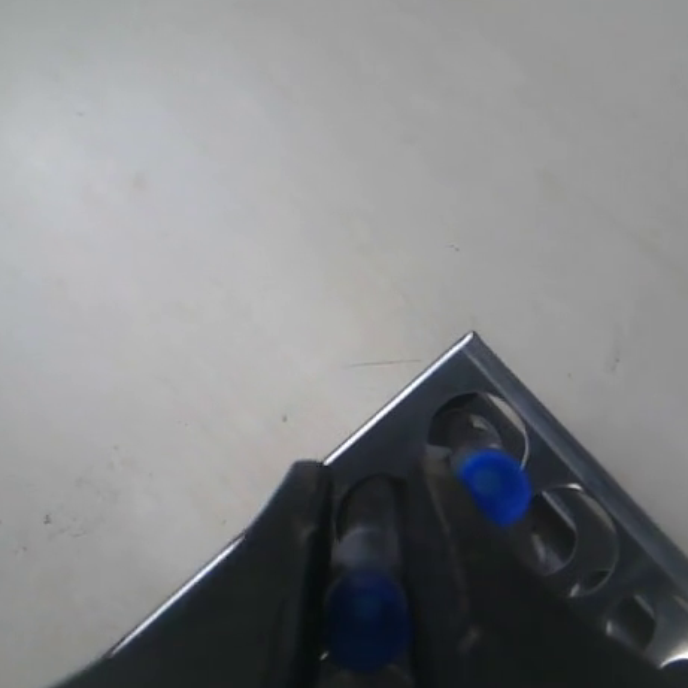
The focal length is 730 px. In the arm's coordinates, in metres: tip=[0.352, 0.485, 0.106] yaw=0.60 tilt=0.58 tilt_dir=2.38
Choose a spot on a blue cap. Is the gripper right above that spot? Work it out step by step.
Blue cap: pixel (493, 475)
Spot straight below the gripper: (386, 506)
Gap right in the picture ≈ 0.019 m
Gap up in the picture ≈ 0.006 m
Picture right, in the arm's axes = (cos(yaw), sin(yaw)) = (cos(0.60), sin(0.60)) = (0.825, 0.565)
Picture up, in the arm's axes = (-sin(yaw), cos(yaw)) = (-0.565, 0.825)
Move = gap right · picture right + gap up · picture up = 0.019 · (0.825, 0.565) + 0.006 · (-0.565, 0.825) = (0.012, 0.016) m
Goal = tip + move = (0.352, 0.485) + (0.012, 0.016) = (0.364, 0.501) m
Length of the move = √(0.012² + 0.016²) = 0.02000 m
Lined up (within 0.02 m)? 0.02000 ≥ 0.02, so no
